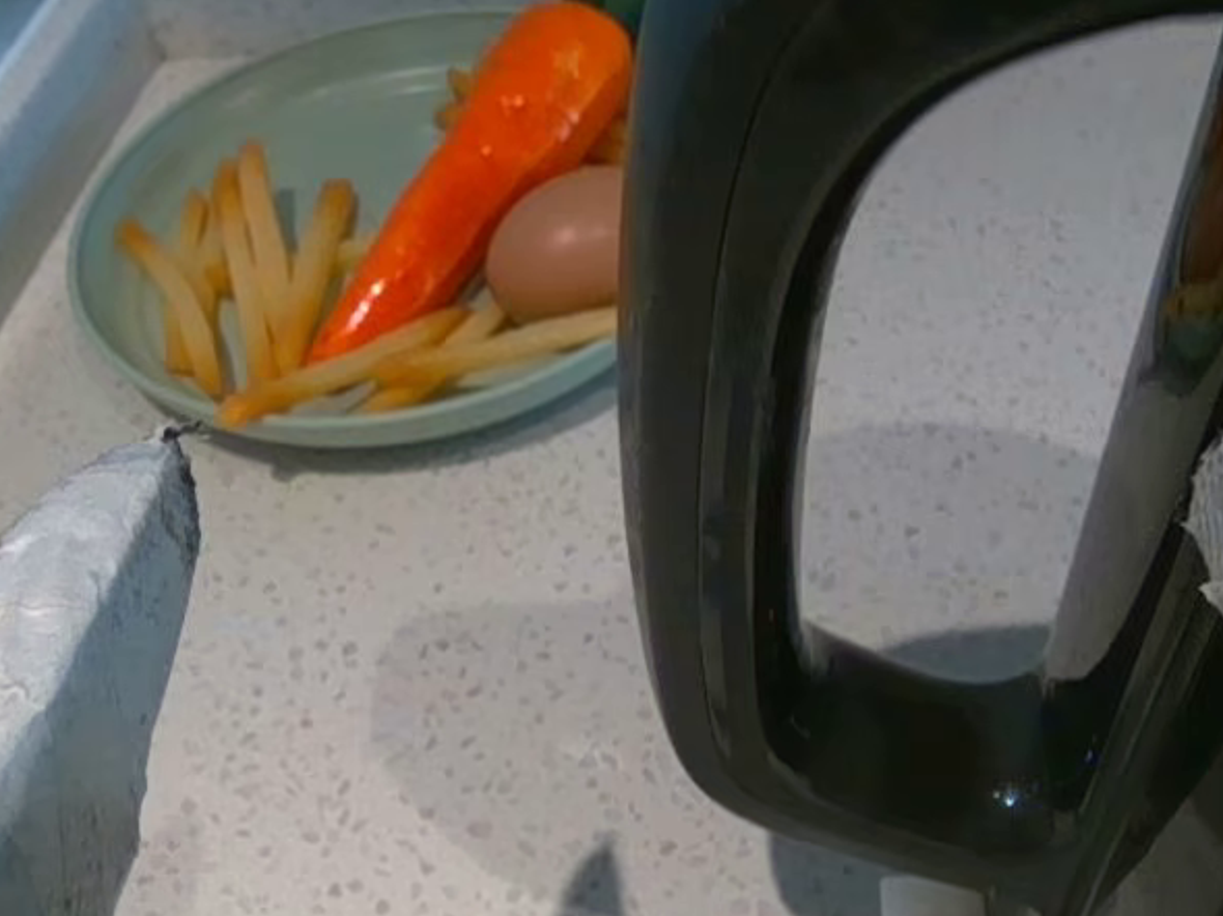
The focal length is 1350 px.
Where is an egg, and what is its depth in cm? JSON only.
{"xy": [554, 243], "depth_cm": 35.7}
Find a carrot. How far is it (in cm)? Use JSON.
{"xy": [554, 73], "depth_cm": 39.3}
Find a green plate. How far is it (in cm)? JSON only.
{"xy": [334, 98], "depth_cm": 46.2}
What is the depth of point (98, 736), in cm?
10.8
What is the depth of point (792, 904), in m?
0.27
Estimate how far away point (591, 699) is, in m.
0.31
